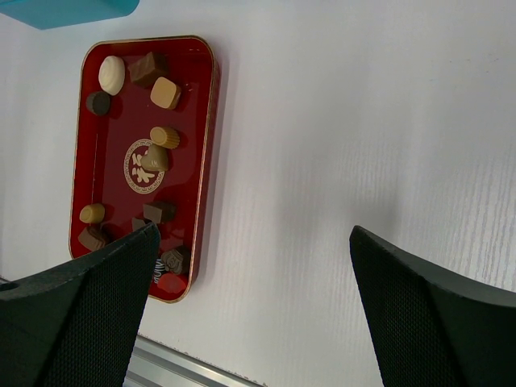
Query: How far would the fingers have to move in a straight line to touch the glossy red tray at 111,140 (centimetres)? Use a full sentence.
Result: The gap from the gripper tips to the glossy red tray at 111,140 is around 25.4 centimetres.
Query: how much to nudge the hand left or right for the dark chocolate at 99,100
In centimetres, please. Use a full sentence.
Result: With respect to the gripper tips, the lateral displacement of the dark chocolate at 99,100 is 16.3 centimetres to the left.
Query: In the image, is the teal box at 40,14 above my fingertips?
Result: Yes.
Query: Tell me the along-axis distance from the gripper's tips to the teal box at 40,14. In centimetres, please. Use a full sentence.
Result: For the fingertips to be even with the teal box at 40,14, the arm must advance 28.4 centimetres.
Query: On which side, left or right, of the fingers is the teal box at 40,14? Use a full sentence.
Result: For alignment with the teal box at 40,14, the direction of travel is left.
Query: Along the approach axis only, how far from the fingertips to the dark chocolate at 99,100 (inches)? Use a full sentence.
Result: Projected onto the approach axis, the distance from the fingertips to the dark chocolate at 99,100 comes to 7.8 inches.
